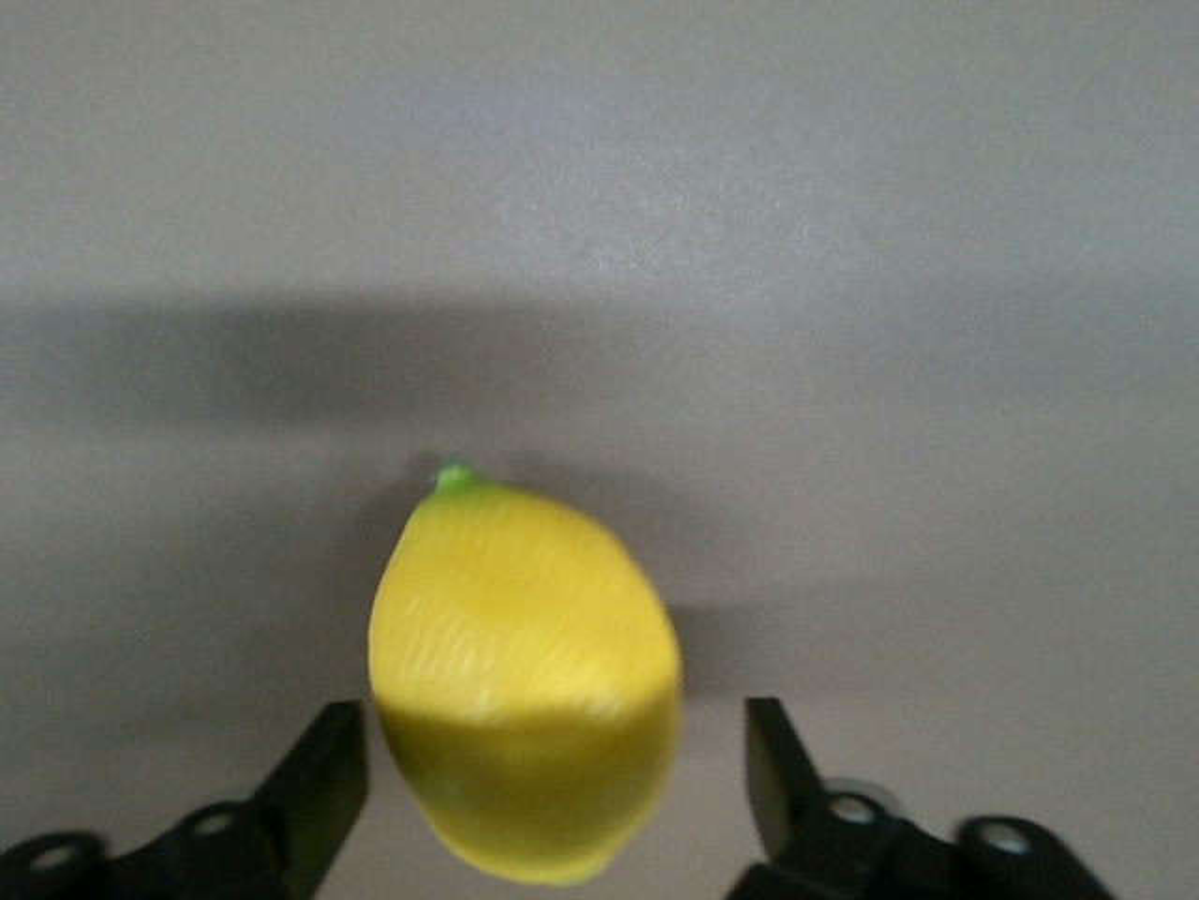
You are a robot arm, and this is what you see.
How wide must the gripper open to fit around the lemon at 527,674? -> 6.3 cm
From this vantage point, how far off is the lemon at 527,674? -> 12.7 cm
